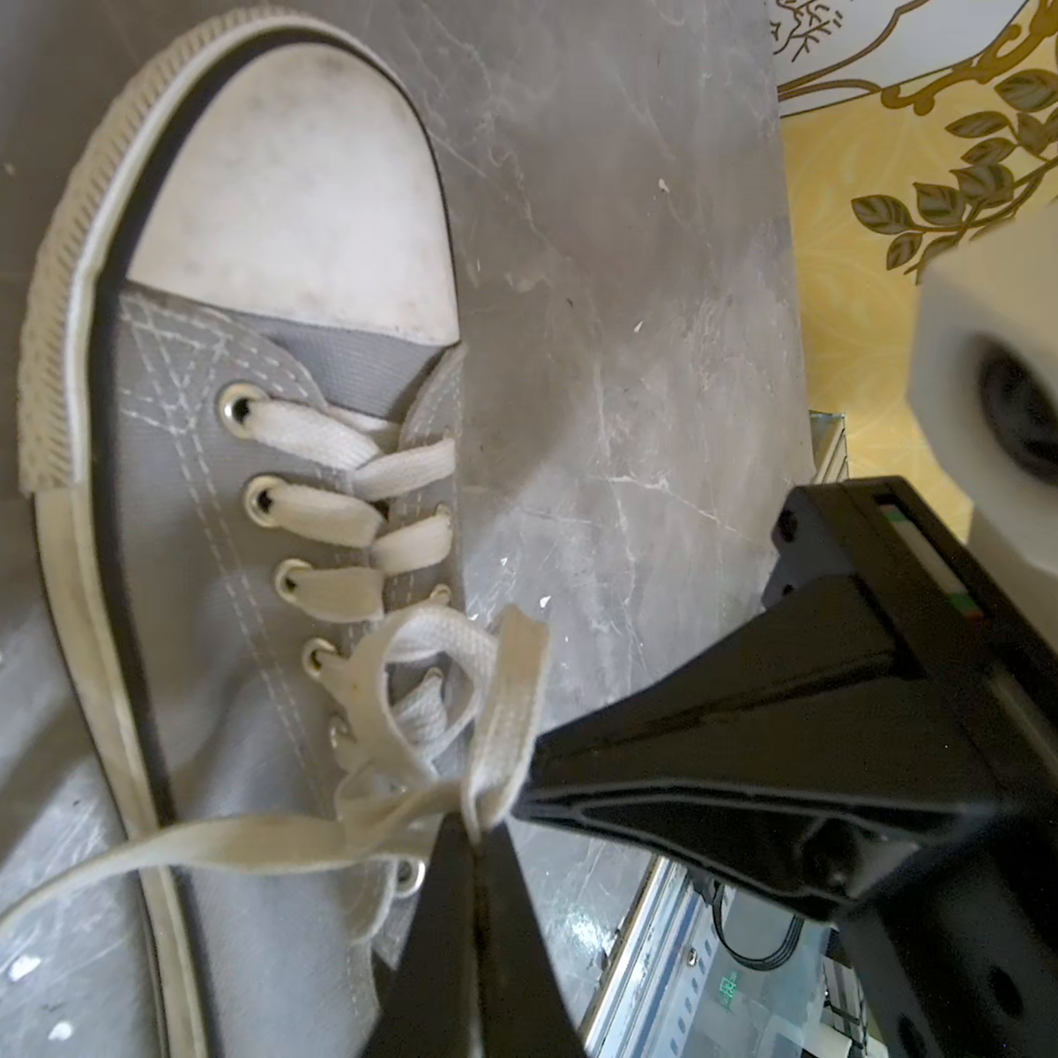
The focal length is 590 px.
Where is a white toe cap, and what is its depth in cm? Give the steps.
Location: (295, 190)
Opposite edges: (290, 319), (339, 49)
Size in the image = √((339 - 290)² + (319 - 49)²) = 274 px
True size ≈ 4.7 cm
Depth = focal length × true size / size in the image = 590 × 4.7 / 274 = 10.1 cm
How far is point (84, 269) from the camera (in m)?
0.093
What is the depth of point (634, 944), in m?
0.312
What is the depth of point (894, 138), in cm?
42.8
